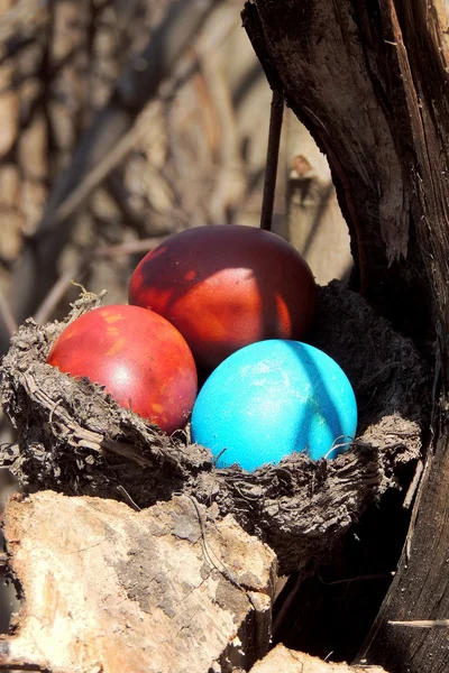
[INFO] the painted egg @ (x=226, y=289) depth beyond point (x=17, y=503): 55 millimeters.
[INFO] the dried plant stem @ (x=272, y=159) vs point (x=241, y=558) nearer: Point (x=241, y=558).
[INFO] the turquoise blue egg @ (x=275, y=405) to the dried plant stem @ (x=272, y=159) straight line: 83 millimeters.
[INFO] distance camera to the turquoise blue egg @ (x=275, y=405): 346 millimeters.
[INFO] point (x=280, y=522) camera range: 329 millimeters.
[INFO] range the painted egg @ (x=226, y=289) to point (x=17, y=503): 96 millimeters.
